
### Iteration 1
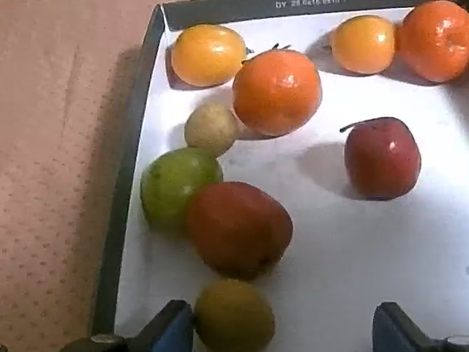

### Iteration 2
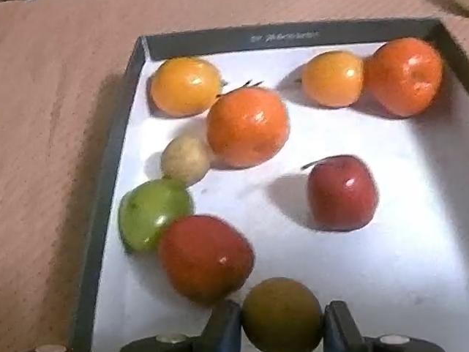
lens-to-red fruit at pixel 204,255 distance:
0.191 meters
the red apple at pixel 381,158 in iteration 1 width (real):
0.029 meters
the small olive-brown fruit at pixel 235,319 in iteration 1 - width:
0.026 meters
